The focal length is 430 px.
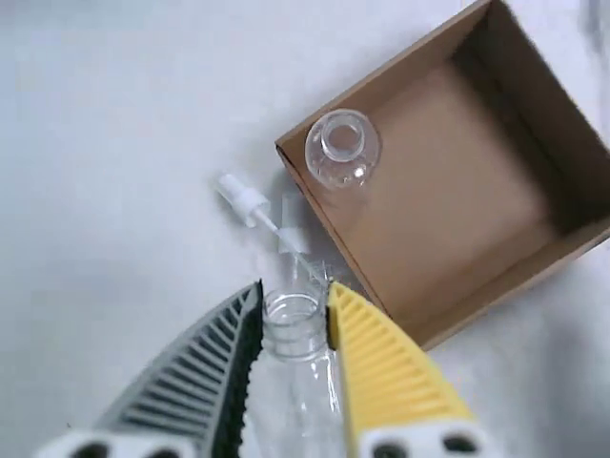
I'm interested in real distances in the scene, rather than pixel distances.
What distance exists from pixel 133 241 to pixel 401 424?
0.970ft

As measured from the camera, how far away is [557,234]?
0.30 metres

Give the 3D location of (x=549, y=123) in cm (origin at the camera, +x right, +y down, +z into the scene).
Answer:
(16.5, -7.3, 29.4)

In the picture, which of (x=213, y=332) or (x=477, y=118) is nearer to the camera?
(x=213, y=332)

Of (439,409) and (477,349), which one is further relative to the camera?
(477,349)

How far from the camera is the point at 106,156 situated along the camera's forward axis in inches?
13.52

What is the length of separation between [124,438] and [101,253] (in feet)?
0.97

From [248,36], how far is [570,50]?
235 millimetres

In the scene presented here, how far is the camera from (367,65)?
31.7cm

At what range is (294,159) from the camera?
0.30m

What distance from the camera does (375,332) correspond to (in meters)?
0.11

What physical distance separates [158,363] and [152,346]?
0.26 m

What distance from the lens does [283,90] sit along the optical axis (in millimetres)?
324

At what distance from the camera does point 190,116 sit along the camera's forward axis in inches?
13.11

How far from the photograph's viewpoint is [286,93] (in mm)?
324

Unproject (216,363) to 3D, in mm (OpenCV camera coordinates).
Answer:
(-20, 30, 98)

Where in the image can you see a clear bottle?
[290,323]
